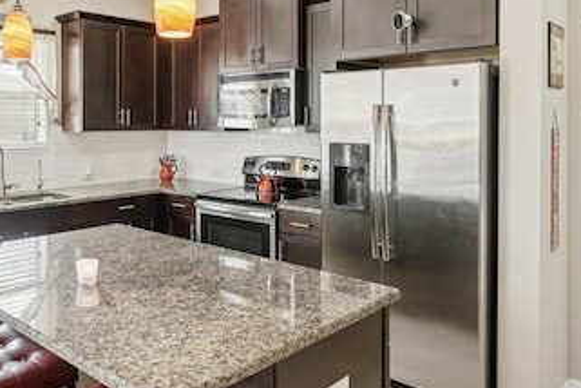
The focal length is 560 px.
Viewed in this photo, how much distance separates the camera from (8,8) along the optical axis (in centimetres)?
400

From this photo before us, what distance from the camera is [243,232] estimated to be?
4080mm

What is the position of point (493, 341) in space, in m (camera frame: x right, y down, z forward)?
(0.98, 0.72, 3.15)

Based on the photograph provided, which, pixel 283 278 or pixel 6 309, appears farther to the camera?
pixel 283 278

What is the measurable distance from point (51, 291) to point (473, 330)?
2.11 meters

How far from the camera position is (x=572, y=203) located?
3.38m

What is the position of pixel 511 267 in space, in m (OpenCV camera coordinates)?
(1.04, 0.34, 3.04)

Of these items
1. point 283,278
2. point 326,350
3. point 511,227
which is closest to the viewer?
point 326,350

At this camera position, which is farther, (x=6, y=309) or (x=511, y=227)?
(x=511, y=227)

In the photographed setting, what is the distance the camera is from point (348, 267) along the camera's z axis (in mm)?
3438

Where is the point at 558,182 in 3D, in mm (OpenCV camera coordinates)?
(1321, -82, 3145)

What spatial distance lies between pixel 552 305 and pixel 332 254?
1.12m

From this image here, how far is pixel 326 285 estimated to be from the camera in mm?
2009

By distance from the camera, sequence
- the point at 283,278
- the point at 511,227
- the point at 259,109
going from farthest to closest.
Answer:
the point at 259,109, the point at 511,227, the point at 283,278

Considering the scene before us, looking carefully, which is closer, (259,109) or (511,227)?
(511,227)

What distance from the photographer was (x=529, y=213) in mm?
2951

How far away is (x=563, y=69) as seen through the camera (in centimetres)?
316

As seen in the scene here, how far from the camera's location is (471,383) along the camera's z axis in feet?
10.2

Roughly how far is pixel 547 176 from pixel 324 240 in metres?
1.22

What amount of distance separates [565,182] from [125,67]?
3.30m

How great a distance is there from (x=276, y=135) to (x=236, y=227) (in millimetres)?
980

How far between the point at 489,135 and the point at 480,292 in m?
0.77

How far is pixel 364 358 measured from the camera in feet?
6.36
